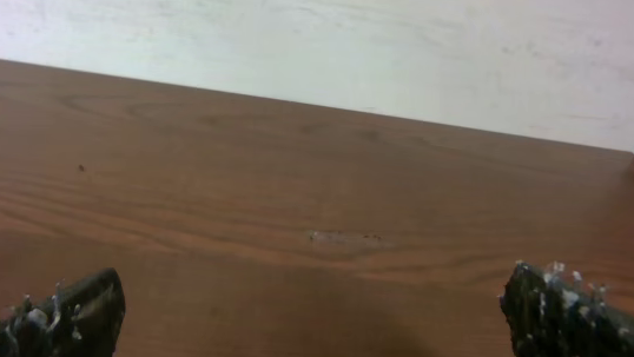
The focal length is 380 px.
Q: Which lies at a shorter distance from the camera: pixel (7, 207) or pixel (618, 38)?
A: pixel (7, 207)
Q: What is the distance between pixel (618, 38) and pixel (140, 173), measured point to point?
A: approx. 0.651 m
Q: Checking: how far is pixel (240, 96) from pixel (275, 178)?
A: approx. 0.219 m
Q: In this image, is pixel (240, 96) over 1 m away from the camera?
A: nope
